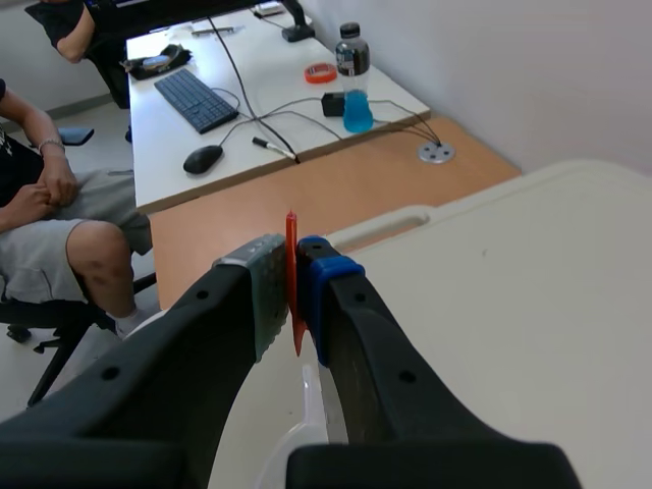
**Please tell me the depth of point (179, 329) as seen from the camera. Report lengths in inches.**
Around 3.0 inches.

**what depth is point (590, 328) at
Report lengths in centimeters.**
Around 30.0 centimeters.

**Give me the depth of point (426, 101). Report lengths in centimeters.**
Around 98.4 centimeters.

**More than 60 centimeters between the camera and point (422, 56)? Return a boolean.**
True

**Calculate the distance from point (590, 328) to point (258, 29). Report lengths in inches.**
Around 60.8 inches.

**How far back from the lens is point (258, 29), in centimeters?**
Around 148.7 centimeters.

